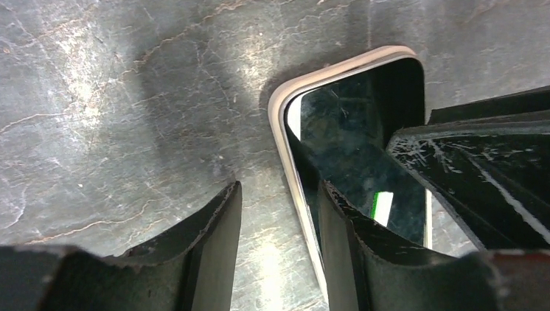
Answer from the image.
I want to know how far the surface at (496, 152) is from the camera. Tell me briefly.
That's 115 millimetres.
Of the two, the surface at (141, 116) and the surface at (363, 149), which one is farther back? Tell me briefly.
The surface at (363, 149) is the more distant one.
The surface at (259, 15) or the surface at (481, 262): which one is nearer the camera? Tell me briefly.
The surface at (481, 262).
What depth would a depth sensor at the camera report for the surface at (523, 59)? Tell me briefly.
I'd say 181 millimetres.
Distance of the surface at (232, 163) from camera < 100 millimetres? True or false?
false
